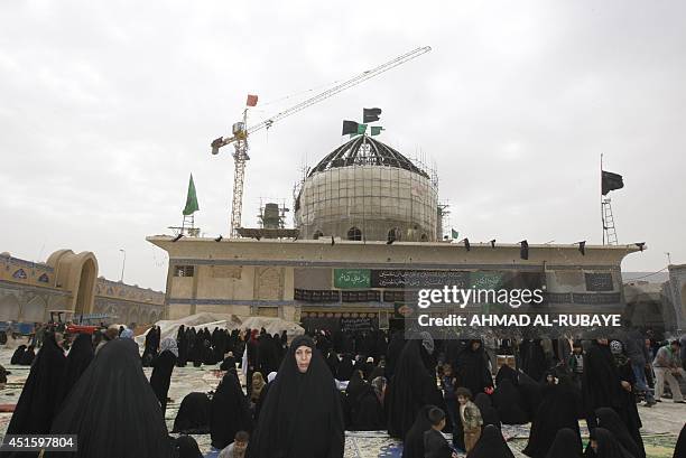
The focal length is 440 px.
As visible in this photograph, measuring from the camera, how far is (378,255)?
22.7 meters

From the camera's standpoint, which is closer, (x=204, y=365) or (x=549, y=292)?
(x=204, y=365)

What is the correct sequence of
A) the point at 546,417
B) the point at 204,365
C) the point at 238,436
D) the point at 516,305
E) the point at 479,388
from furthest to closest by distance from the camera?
1. the point at 516,305
2. the point at 204,365
3. the point at 479,388
4. the point at 546,417
5. the point at 238,436

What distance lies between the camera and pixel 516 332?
15.1 meters

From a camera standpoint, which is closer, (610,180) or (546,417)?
(546,417)

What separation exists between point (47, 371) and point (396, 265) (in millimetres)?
19183

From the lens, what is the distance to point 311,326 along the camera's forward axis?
2162 centimetres

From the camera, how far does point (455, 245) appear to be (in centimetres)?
2292

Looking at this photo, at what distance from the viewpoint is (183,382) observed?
32.2 ft

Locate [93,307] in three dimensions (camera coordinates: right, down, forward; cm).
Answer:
(-1698, 534, 3012)

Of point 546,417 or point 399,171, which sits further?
point 399,171

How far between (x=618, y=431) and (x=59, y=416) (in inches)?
166

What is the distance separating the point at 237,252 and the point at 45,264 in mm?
12232

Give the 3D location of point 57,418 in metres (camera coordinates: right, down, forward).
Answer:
(-1.80, 1.19, 2.79)

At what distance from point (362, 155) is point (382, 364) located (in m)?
22.4

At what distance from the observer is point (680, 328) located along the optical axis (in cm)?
2309

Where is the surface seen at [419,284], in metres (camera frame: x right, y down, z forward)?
(3.95, 2.88, 22.77)

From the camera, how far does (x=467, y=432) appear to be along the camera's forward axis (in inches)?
157

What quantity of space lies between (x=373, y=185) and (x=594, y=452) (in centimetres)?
2345

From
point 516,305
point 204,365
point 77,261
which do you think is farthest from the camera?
point 77,261

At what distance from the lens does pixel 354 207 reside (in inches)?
1040

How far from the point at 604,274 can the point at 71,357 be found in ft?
80.4

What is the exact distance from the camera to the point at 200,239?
22.1 m
